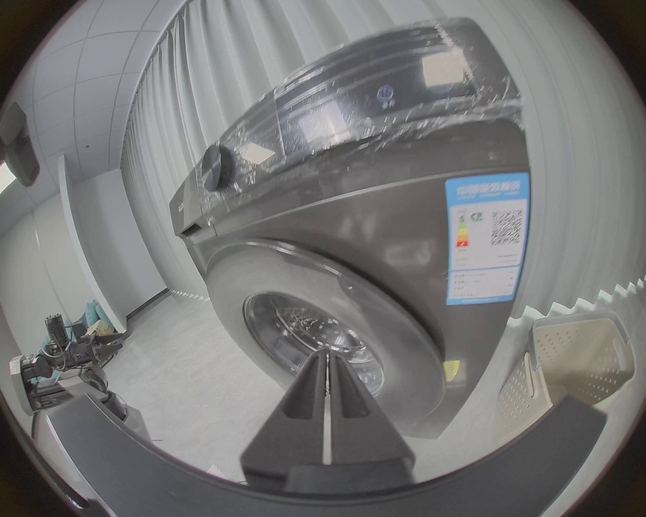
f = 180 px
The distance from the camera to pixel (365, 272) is seventeen centimetres.
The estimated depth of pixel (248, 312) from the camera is thirty-six centimetres.
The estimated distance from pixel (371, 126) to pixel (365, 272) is thirteen centimetres.
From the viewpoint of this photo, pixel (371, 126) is ten centimetres away.
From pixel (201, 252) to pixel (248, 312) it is seventeen centimetres.
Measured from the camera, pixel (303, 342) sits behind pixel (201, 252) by fourteen centimetres.
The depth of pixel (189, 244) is thirty-five centimetres.
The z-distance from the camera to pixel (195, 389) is seventy-four centimetres.
